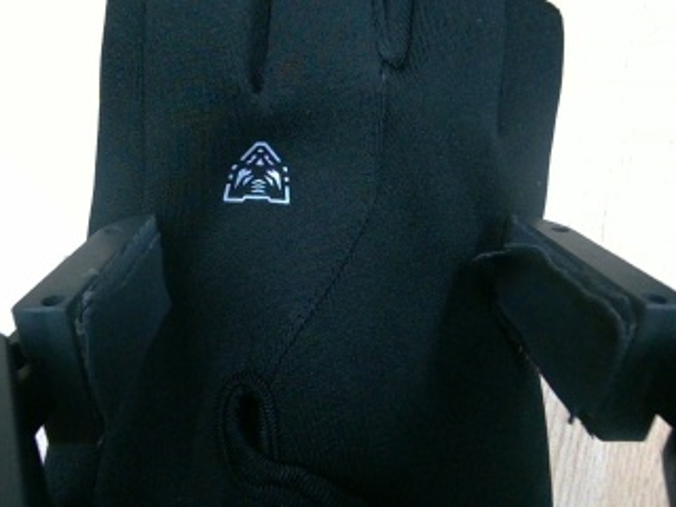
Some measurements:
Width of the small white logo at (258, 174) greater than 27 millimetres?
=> no
